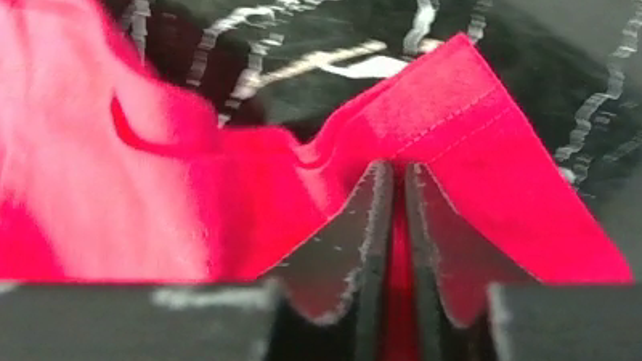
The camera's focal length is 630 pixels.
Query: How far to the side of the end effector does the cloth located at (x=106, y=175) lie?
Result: 6.4 centimeters to the left
